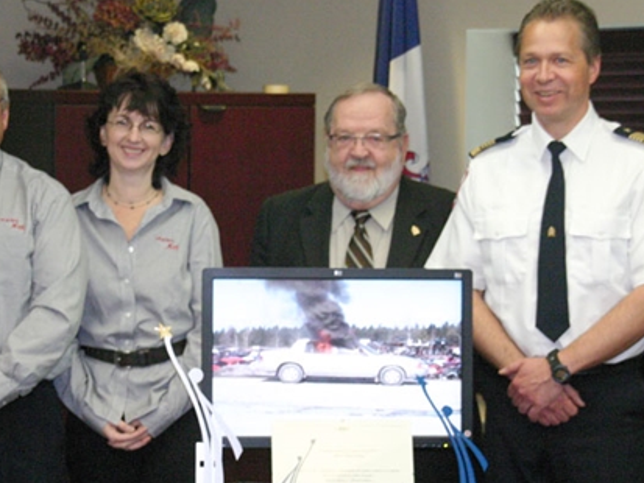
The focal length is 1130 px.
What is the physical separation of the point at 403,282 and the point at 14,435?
115cm

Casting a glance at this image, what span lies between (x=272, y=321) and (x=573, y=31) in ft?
3.30

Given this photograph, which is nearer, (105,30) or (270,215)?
(270,215)

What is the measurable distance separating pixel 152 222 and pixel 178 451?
57 cm

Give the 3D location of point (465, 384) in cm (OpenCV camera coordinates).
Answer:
(27, 27, 214)

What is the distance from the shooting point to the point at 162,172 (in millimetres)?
2942

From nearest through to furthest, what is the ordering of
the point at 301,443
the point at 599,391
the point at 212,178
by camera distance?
1. the point at 301,443
2. the point at 599,391
3. the point at 212,178

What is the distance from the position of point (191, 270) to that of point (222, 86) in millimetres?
1576

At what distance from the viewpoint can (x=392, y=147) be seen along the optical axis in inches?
111

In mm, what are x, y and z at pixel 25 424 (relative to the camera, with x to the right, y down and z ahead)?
(-726, 449, 2726)

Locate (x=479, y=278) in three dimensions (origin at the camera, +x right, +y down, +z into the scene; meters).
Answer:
(0.37, 0.09, 2.68)

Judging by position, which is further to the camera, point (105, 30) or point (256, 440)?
point (105, 30)

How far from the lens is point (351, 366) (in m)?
2.10

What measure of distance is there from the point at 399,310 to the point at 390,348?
0.07 meters

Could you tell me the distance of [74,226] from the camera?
278 cm

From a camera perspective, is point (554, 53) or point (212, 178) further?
point (212, 178)

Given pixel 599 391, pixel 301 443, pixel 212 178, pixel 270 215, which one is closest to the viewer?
pixel 301 443

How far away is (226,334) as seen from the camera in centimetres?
210

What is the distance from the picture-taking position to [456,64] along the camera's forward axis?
442cm

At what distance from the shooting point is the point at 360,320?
2107mm

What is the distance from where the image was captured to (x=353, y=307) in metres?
2.11

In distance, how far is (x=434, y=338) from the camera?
83.6 inches

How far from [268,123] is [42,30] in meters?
1.19
